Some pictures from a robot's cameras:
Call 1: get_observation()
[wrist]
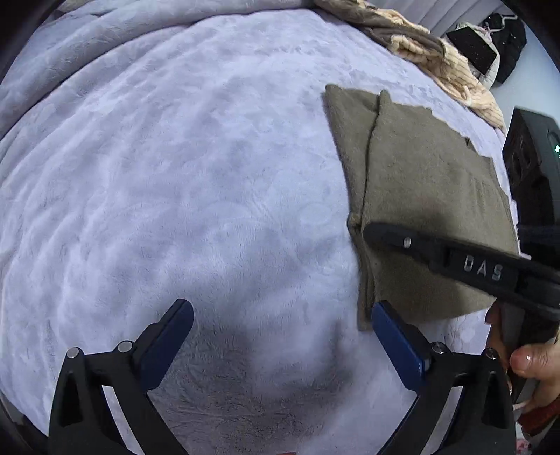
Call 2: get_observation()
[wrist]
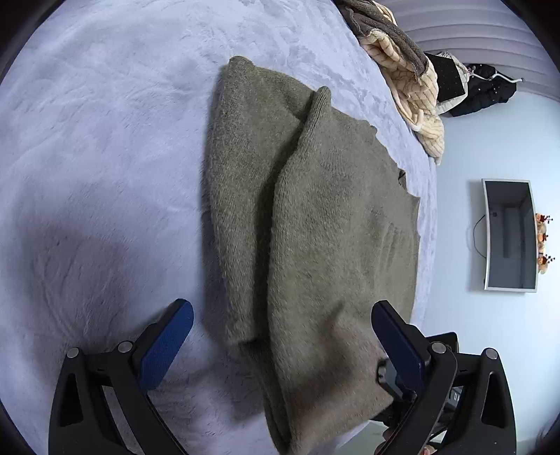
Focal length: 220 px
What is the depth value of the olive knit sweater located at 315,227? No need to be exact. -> That's 14 cm.
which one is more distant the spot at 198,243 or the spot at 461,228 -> It would be the spot at 461,228.
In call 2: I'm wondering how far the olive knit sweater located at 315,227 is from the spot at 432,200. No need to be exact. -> Around 64 cm, point to point.
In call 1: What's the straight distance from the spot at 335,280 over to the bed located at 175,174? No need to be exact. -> About 15 cm.
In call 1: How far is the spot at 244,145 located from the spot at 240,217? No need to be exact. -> That's roughly 7 cm.
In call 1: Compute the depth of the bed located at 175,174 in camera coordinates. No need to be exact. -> I'd say 15 cm.
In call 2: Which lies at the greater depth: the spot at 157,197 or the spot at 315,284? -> The spot at 315,284 is the farther one.
